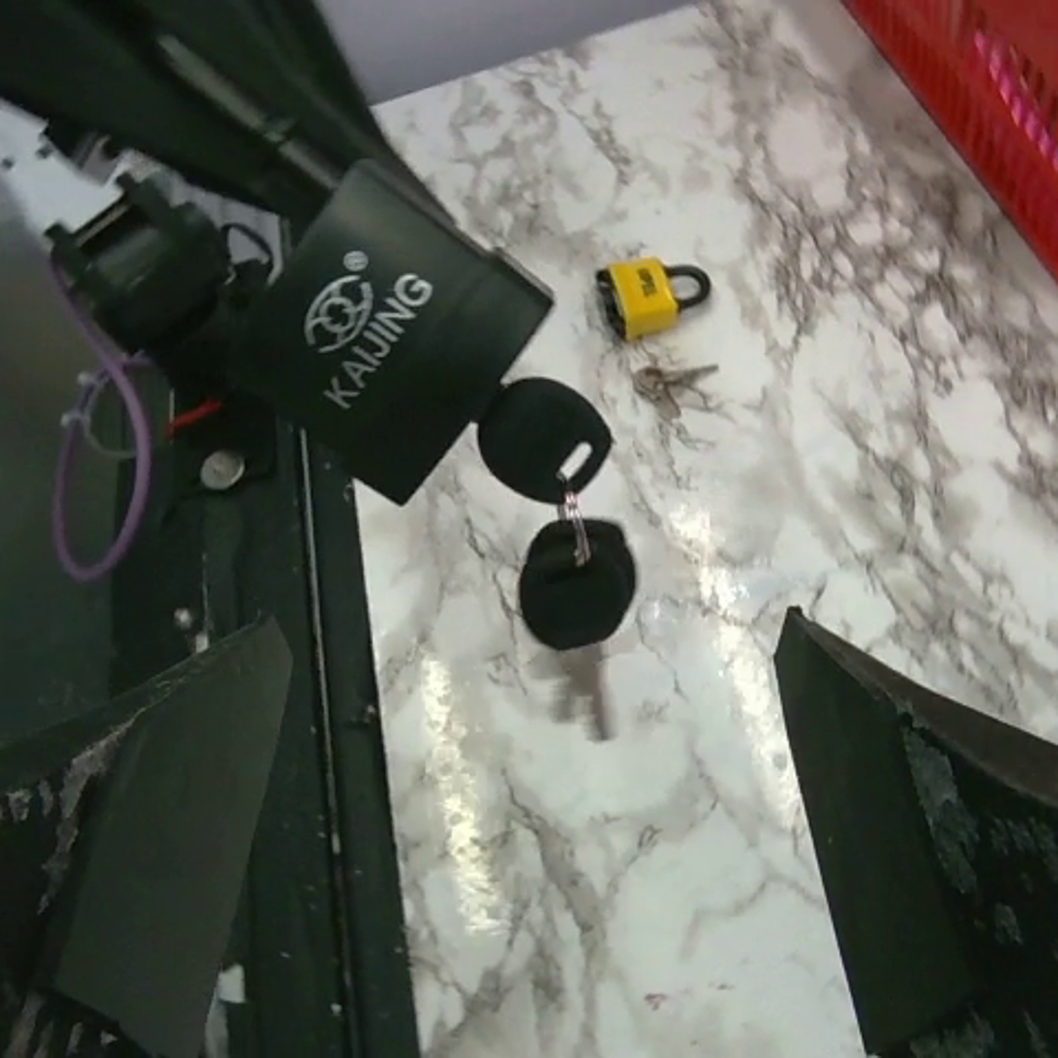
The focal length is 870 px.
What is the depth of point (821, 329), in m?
0.531
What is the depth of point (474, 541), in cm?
50.7
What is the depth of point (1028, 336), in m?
0.502
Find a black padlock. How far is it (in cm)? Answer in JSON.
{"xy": [404, 331], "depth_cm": 17.3}
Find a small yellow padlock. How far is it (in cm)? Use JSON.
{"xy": [651, 294], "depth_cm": 53.7}
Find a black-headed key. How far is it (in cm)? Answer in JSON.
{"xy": [543, 435], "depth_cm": 19.0}
